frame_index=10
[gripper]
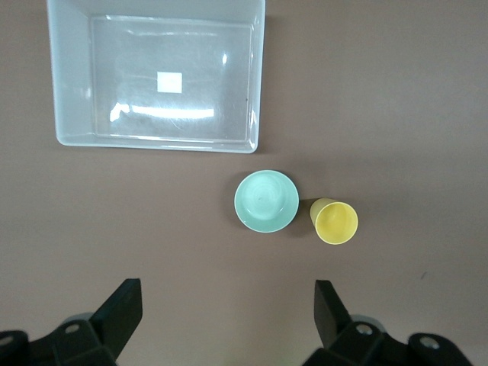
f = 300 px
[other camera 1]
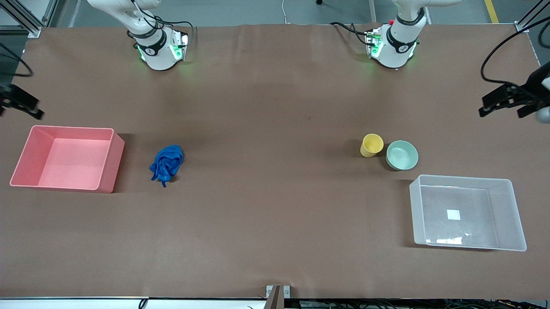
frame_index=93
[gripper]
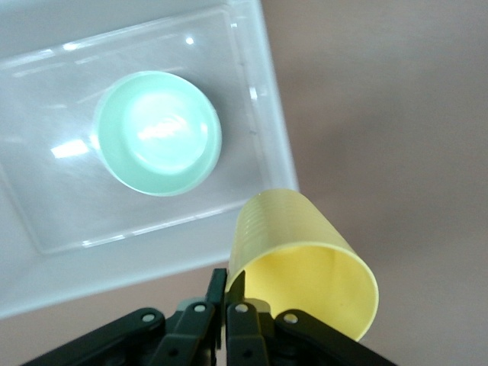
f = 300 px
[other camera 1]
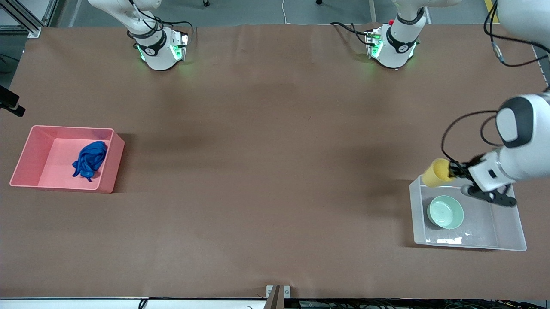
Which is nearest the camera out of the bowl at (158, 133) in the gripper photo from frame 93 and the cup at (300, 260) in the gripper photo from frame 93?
The cup is nearer.

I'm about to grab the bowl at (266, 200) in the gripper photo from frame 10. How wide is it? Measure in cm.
About 12.5 centimetres, judging by the image.

